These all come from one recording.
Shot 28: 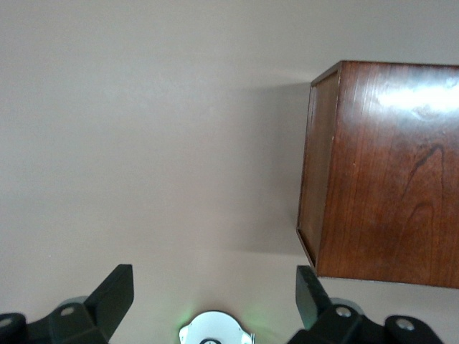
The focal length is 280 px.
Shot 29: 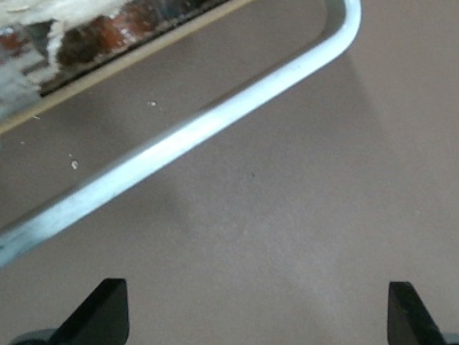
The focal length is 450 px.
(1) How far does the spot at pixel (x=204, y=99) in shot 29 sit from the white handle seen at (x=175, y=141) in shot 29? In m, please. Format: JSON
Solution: {"value_m": 0.137}
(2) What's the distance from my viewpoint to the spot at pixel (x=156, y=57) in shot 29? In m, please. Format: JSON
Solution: {"value_m": 0.260}
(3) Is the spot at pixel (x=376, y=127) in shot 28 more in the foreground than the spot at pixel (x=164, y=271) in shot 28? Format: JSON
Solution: {"value": true}
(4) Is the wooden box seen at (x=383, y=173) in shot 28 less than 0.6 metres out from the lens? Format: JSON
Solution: {"value": true}
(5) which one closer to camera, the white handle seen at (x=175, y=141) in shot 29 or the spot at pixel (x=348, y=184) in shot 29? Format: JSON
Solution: {"value": "white handle seen at (x=175, y=141) in shot 29"}
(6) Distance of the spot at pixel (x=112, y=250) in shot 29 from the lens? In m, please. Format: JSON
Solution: {"value_m": 0.259}
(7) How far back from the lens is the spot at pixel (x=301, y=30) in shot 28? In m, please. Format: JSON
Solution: {"value_m": 0.588}
